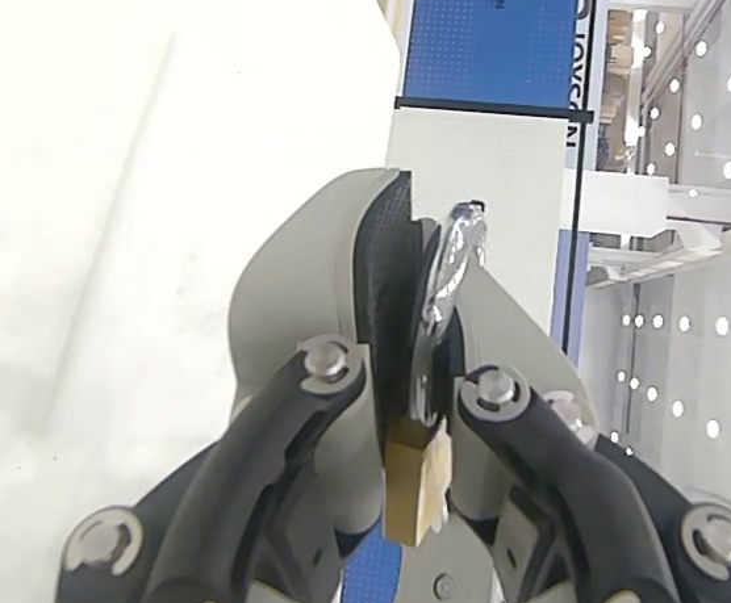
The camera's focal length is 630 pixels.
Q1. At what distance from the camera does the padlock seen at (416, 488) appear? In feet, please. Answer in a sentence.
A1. The distance between the camera and the padlock seen at (416, 488) comes out to 0.4ft.

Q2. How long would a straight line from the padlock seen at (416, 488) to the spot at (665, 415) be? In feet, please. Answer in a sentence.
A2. The padlock seen at (416, 488) and the spot at (665, 415) are 24.6ft apart.

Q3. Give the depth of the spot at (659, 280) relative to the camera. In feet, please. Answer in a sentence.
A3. The distance from the camera to the spot at (659, 280) is 22.4ft.

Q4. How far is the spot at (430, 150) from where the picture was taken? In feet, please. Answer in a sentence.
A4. The distance between the camera and the spot at (430, 150) comes out to 10.9ft.

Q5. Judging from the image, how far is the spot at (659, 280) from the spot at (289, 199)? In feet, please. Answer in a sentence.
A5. Going straight from the spot at (659, 280) to the spot at (289, 199) covers 23.5ft.

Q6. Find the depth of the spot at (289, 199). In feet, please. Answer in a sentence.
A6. The camera is separated from the spot at (289, 199) by 1.7ft.

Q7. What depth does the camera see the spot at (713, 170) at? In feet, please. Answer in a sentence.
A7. In camera coordinates, the spot at (713, 170) has a depth of 19.2ft.

